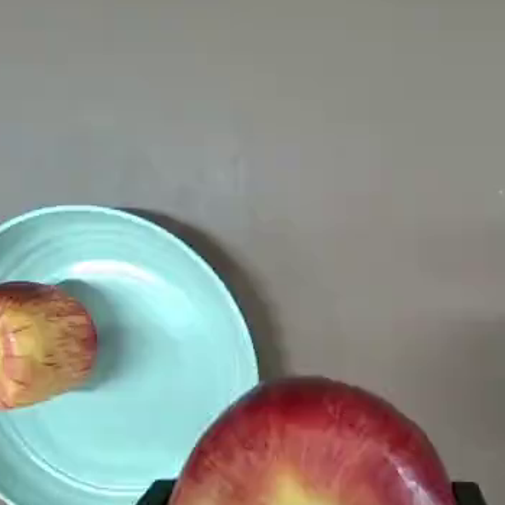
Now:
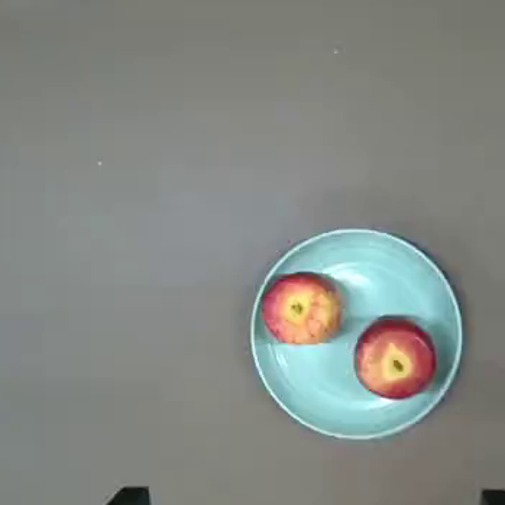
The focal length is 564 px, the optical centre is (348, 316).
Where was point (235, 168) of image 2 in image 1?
out of view
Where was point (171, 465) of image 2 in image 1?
out of view
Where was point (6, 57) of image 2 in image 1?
out of view
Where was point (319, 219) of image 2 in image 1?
[46, 185]
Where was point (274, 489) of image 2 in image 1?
out of view
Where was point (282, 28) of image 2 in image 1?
out of view
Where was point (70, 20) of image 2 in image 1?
out of view
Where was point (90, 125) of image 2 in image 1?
out of view
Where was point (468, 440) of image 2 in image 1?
out of view
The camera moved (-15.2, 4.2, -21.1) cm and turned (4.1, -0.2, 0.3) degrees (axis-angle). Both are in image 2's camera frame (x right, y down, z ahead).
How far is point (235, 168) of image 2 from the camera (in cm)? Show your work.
Same point in image 1: out of view, so can't triangulate
Depth ≈ 55.5 cm
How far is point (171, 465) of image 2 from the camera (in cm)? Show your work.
Same point in image 1: out of view, so can't triangulate
Depth ≈ 59.1 cm
